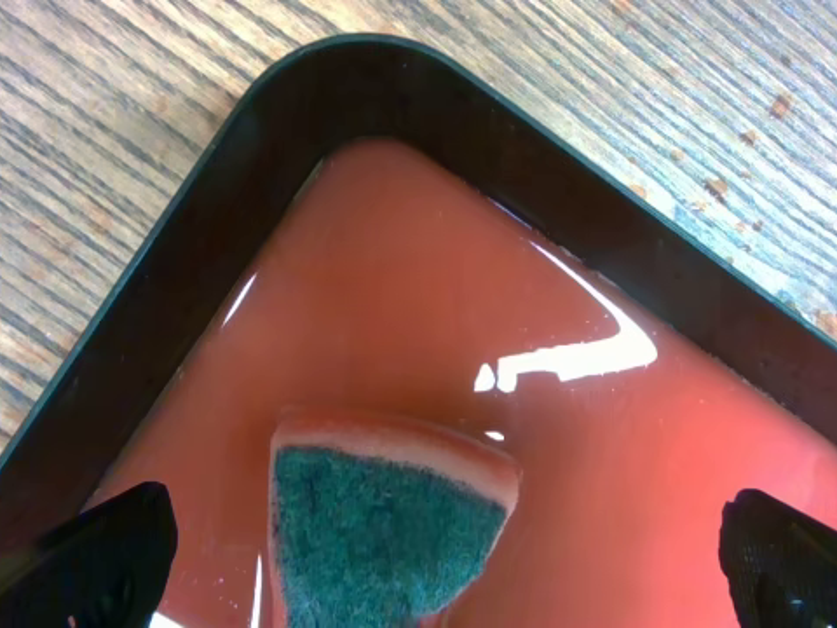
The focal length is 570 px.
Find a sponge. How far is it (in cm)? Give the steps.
Position in the image: (391, 491)
Endpoints: (271, 517), (505, 522)
Size in the image = √((505 − 271)² + (522 − 517)²) = 234 px
True size ≈ 4.6 cm
Depth = focal length × true size / size in the image = 570 × 4.6 / 234 = 11.2 cm
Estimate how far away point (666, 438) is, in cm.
13.9
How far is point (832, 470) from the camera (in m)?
0.14
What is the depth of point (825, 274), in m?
0.15
